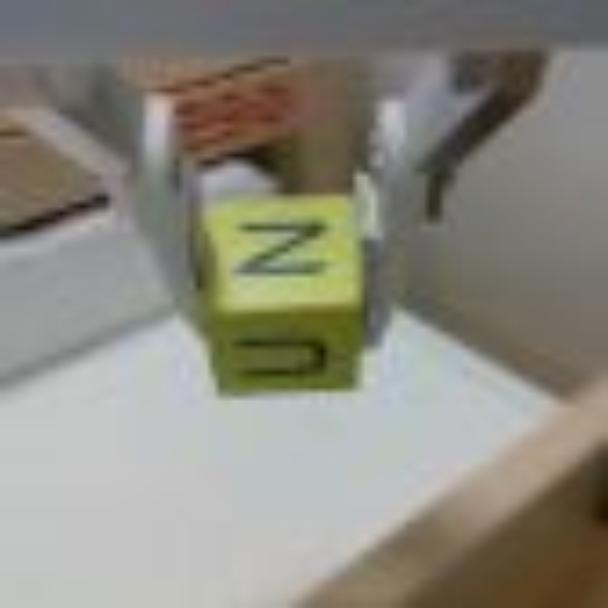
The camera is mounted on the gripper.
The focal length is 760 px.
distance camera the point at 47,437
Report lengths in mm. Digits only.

317

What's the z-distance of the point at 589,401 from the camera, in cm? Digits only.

24.2

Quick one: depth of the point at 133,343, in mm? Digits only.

368

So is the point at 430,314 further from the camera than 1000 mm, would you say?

no

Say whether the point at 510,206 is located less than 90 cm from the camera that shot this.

yes

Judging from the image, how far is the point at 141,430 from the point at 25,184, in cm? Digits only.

11.8

